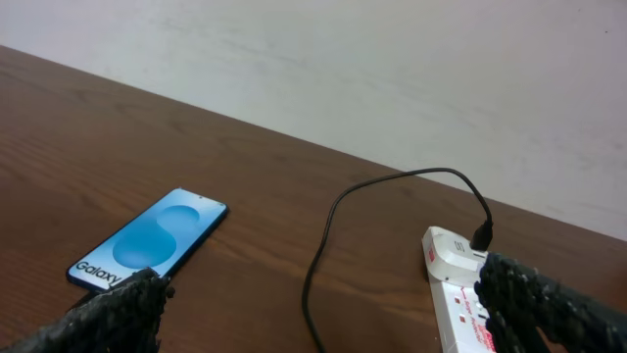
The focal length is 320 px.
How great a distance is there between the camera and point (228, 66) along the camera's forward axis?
23.54 inches

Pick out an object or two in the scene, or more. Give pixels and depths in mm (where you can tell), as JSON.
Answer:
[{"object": "plug", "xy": [453, 252], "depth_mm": 329}, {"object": "cable", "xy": [325, 236]}]

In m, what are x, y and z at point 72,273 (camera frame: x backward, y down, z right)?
(-0.259, 0.081, -0.195)

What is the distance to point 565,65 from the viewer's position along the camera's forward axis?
1.639ft

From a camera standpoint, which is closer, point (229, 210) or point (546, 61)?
point (229, 210)

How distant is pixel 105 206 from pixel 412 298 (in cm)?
34.6

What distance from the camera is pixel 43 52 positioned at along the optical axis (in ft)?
2.191

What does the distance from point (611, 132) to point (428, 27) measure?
1.169 feet

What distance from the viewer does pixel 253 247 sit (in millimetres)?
344

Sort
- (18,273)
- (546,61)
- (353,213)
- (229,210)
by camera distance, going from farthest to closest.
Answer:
(546,61)
(353,213)
(229,210)
(18,273)

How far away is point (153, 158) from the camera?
444 millimetres

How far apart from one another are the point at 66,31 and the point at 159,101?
245 mm

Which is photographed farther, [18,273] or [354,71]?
[354,71]

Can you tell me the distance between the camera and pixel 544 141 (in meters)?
0.555

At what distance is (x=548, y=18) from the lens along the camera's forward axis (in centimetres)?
47.8

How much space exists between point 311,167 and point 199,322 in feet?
1.052

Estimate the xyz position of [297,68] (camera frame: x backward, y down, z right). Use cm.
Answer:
(-57.7, -19.4, -2.4)

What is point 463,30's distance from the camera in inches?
19.88
